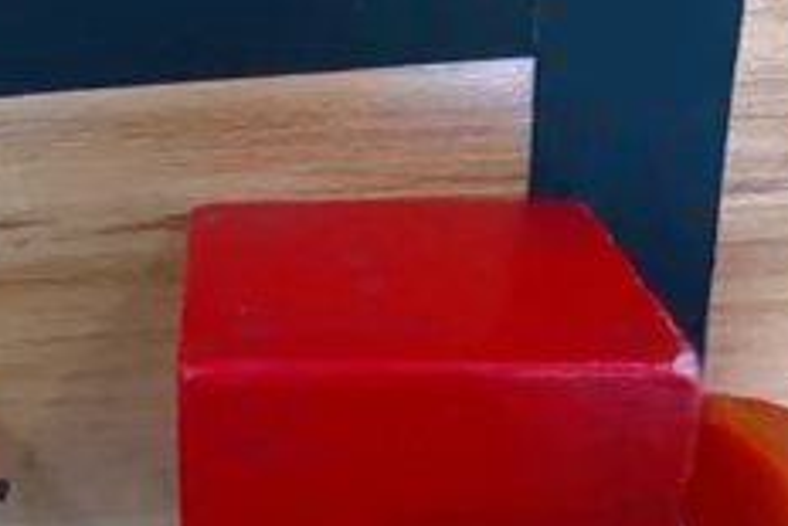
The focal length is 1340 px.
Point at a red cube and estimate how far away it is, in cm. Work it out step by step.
Pixel: (439, 395)
Edge pixels: (181, 483), (681, 483)
Size in pixels = 681 - 181 = 500 px
Actual size ~ 3.8 cm
Depth = focal length * actual size / size in pixels = 1340 * 3.8 / 500 = 10.2 cm
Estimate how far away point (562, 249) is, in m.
0.119
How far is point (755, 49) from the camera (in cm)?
13.0
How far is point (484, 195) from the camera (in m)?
0.136
